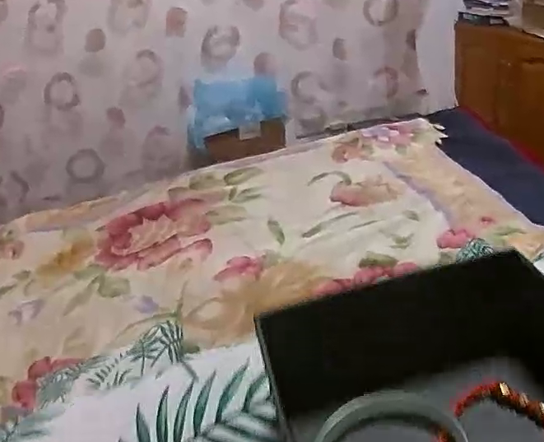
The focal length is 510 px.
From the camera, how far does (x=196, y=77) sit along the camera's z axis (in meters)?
1.963

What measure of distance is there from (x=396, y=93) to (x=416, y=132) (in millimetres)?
806

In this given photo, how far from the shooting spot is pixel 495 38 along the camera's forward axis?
1.820m

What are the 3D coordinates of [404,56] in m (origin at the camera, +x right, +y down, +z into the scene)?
(0.514, -0.725, 2.049)

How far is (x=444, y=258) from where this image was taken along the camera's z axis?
31.24 inches

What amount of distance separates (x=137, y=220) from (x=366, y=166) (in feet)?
1.812

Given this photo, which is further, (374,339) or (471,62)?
(471,62)

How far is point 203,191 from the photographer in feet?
4.050

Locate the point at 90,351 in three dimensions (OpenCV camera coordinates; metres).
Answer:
(-0.298, 0.188, 0.763)

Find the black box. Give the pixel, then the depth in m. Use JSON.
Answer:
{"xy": [469, 330], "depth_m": 0.231}

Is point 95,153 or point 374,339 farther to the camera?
point 95,153

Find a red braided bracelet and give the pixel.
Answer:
[510, 441]

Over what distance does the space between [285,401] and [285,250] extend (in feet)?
2.331

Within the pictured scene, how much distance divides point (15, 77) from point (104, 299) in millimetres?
1307

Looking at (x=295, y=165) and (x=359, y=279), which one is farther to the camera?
(x=295, y=165)

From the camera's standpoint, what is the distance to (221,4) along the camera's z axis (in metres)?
1.865

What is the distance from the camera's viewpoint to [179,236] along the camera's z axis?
3.488 feet

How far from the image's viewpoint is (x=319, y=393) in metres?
0.225

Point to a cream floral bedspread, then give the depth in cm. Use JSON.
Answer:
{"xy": [255, 231], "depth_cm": 102.4}

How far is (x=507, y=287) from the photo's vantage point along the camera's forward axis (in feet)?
0.727
